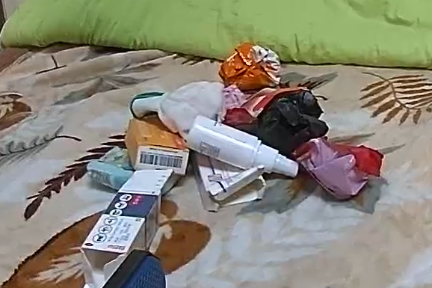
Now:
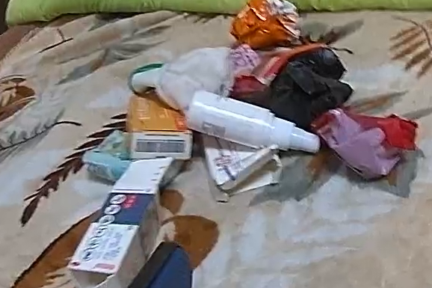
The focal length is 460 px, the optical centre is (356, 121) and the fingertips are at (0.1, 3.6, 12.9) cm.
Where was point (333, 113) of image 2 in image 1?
[313, 141]
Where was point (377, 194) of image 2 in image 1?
[347, 211]
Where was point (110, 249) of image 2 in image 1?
[120, 235]
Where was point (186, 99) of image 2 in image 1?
[186, 122]
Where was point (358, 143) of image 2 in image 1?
[333, 167]
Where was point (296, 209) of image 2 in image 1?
[277, 220]
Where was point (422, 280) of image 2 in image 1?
[383, 275]
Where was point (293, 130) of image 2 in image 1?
[276, 156]
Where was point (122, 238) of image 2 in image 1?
[131, 227]
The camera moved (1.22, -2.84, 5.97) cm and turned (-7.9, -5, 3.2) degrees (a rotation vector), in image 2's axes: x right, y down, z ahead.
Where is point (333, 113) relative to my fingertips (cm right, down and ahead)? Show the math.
In image 1: (313, 141)
Lens distortion: small
Without the rotation = (313, 141) rotated by (7.9, 5, -3.2) degrees = (353, 79)
Parallax in y = 79 − 113 = -34 px
Pixels from centre = 79 − 121 = -42 px
Depth = (focal length × move down − pixels from centre × move ahead) ÷ parallax = (460 × (-2.84) − (-42) × 5.97) ÷ (-34) = (-1306.4 − (-250.74)) ÷ (-34) = -1055.66 ÷ (-34) = 31.0 cm
Right of the camera = (x − centre x) × depth ÷ focal length = (333 − 356) × 31.0 ÷ 460 = -1.6 cm
Down from the camera = (y − centre y) × depth ÷ focal length = (113 − 121) × 31.0 ÷ 460 = -0.5 cm
Offset = (right, down, depth) − fingertips = (-1.6, -0.5, 31.0) − (0.1, 3.6, 12.9) = (-1.7, -4.1, 18.1) cm
Between the fingers? no
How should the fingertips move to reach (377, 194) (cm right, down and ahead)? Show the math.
In image 1: (347, 211)
Lens distortion: small
Without the rotation = (347, 211) rotated by (7.9, 5, -3.2) degrees = (390, 146)
Parallax in y = 146 − 194 = -48 px
Pixels from centre = 146 − 121 = 25 px
Depth = (focal length × move down − pixels from centre × move ahead) ÷ parallax = (460 × (-2.84) − 25 × 5.97) ÷ (-48) = (-1306.4 − 149.25) ÷ (-48) = -1455.65 ÷ (-48) = 30.3 cm
Right of the camera = (x − centre x) × depth ÷ focal length = (377 − 356) × 30.3 ÷ 460 = 1.4 cm
Down from the camera = (y − centre y) × depth ÷ focal length = (194 − 121) × 30.3 ÷ 460 = 4.8 cm
Offset = (right, down, depth) − fingertips = (1.4, 4.8, 30.3) − (0.1, 3.6, 12.9) = (1.3, 1.2, 17.4) cm
Between the fingers? no
